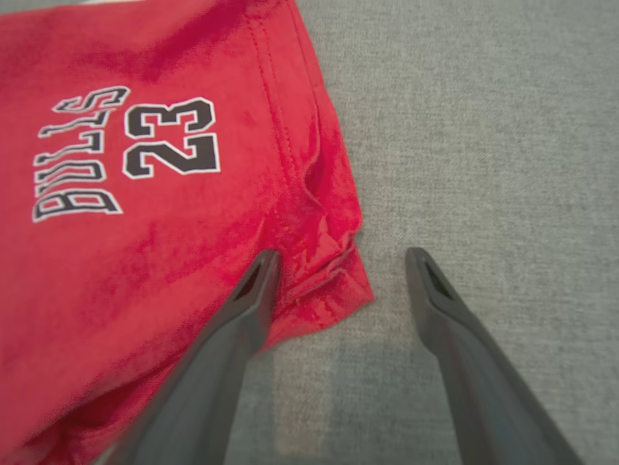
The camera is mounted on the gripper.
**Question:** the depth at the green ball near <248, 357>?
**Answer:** Not visible

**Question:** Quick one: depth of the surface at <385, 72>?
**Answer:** Approx. 5.1 inches

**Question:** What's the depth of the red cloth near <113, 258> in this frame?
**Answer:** Approx. 3.8 inches

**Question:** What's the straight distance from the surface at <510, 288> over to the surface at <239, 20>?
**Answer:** Approx. 5.8 inches

